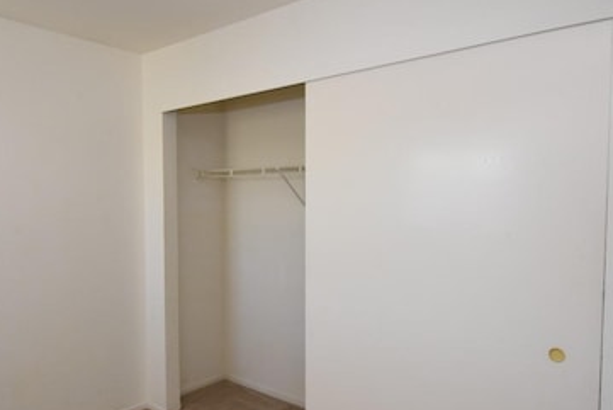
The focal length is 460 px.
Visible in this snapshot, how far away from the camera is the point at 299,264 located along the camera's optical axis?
3.35m

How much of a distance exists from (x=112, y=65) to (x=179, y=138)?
0.68m

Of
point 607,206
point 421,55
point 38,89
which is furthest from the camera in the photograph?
point 38,89

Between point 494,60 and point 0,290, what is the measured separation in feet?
8.81

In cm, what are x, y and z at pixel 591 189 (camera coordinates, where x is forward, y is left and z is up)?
(167, -95, 4)

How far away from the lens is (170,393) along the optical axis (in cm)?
307

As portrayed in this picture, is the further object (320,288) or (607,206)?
(320,288)

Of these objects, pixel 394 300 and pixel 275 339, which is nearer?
pixel 394 300

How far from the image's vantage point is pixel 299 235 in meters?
3.36

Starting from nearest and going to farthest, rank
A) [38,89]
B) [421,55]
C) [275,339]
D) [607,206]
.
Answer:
[607,206]
[421,55]
[38,89]
[275,339]

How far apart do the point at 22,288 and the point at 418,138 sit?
2302 mm

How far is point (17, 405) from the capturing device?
2.46 metres

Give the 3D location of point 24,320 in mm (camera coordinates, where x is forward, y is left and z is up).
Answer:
(2509, 1660, -679)

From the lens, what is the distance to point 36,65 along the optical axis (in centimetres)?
260

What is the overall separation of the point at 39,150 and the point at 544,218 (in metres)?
2.60

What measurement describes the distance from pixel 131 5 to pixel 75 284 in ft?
5.51

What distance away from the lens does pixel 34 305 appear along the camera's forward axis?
256 cm

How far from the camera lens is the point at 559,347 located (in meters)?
1.71

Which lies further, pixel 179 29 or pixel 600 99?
pixel 179 29

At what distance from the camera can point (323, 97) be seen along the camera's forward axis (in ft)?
7.50

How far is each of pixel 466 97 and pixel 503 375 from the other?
1079 mm

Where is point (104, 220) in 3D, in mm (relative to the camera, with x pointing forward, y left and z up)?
(2943, 1355, -105)

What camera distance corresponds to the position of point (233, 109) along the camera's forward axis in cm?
373
